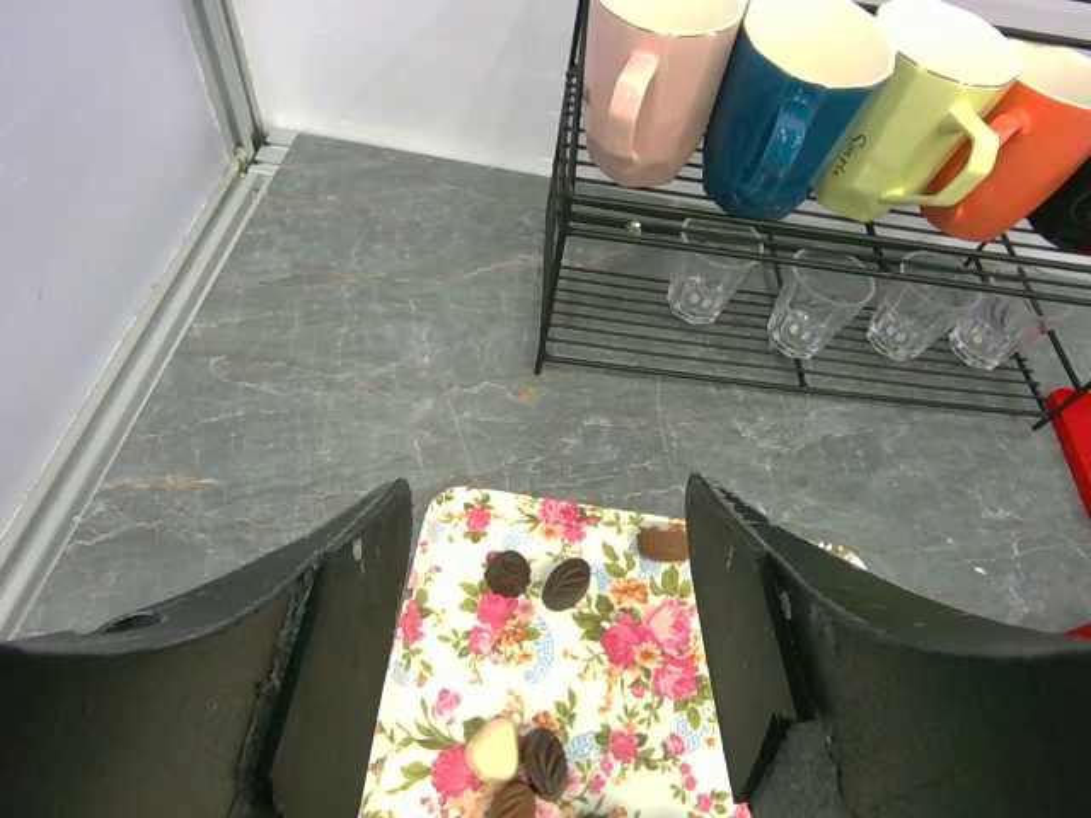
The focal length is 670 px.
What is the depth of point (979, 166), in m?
0.347
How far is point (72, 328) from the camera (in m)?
0.474
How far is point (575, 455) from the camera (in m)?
0.481
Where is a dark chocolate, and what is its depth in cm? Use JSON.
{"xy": [570, 580], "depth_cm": 41.5}
